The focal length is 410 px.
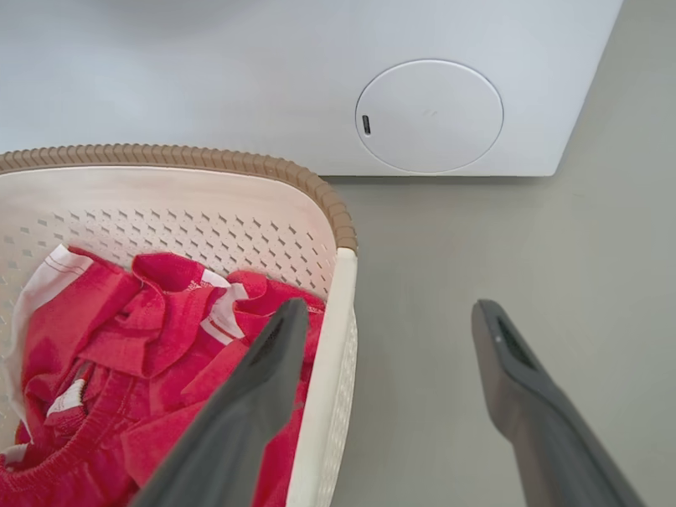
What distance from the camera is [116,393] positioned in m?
0.260

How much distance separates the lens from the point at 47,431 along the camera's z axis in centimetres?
25.9

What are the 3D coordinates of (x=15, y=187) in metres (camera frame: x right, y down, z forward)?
(-0.179, -0.036, 0.250)

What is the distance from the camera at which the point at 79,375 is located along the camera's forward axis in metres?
0.267

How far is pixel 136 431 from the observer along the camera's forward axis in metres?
0.229

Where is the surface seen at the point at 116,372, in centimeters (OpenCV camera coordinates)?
(-13.4, 7.3, 26.4)

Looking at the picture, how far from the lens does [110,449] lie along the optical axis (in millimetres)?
251

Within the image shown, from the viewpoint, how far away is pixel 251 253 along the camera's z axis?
10.18 inches

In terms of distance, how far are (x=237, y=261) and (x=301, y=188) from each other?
87 mm

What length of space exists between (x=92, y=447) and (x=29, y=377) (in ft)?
0.208

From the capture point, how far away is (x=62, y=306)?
0.277 meters

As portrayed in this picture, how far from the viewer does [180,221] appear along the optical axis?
254mm

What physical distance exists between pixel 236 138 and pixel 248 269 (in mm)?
98

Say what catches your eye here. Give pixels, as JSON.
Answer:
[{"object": "round cover", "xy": [429, 115]}, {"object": "white handle bar", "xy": [340, 317]}]

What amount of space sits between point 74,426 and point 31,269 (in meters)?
0.101
